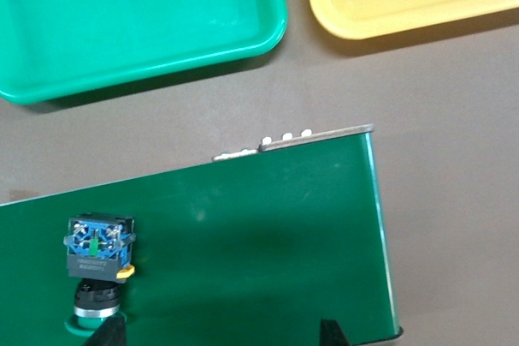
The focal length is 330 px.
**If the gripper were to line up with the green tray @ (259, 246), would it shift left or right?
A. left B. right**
B

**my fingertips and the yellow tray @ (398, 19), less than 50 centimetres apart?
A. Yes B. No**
A

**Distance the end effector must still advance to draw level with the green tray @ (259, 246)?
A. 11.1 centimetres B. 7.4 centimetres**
B

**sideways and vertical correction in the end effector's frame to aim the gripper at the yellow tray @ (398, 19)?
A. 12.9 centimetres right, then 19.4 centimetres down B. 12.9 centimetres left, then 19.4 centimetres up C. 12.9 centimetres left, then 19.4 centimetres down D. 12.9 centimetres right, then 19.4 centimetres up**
D

